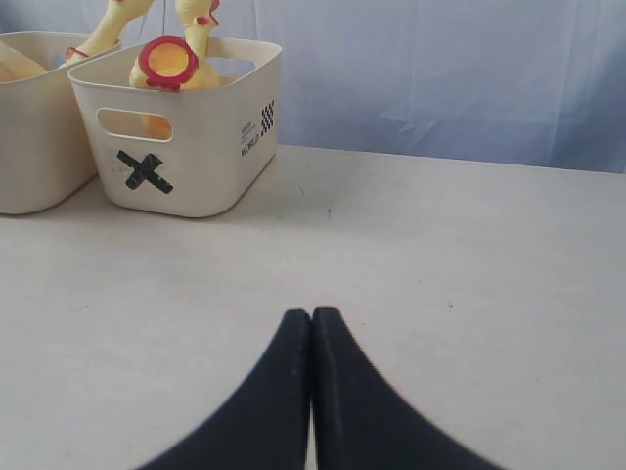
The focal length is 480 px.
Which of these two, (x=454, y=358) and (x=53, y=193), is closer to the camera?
(x=454, y=358)

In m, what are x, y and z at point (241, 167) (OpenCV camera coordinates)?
(-0.079, -0.052, 0.536)

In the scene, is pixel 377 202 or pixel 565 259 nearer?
pixel 565 259

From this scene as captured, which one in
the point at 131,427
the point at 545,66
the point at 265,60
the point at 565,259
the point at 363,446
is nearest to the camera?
the point at 363,446

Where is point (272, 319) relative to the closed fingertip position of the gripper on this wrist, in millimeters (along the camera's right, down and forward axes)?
(-31, 54, 272)

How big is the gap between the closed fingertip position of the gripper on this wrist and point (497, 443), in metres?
0.242

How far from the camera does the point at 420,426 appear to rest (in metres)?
0.068

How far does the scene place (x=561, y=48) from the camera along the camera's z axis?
677mm

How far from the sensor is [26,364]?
350 mm

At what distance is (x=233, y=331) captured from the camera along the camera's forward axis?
14.96 inches

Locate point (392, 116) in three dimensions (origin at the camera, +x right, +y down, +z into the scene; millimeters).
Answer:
(131, -159, 779)

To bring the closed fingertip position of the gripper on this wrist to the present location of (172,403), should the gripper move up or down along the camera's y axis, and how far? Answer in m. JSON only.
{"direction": "down", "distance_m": 0.094}

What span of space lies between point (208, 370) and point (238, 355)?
23 millimetres

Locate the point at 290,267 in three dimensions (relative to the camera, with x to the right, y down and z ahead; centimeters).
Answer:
(-1.9, 5.0, 45.1)

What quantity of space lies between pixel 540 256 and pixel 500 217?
0.075 metres

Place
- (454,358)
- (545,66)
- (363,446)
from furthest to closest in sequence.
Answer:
(545,66), (454,358), (363,446)

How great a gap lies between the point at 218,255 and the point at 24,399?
0.636 feet

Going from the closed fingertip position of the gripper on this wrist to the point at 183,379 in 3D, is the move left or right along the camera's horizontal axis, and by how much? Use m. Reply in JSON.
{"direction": "left", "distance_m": 0.089}

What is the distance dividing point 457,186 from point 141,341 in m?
0.409

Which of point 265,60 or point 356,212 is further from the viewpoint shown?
point 265,60

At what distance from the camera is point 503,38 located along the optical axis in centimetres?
68.5

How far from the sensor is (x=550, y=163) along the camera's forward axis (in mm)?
766

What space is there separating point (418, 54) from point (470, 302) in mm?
438

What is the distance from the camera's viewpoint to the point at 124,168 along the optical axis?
0.498 meters

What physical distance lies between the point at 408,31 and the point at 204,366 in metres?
0.561

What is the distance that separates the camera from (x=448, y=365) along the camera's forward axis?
13.91 inches

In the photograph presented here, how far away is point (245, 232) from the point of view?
0.502 m
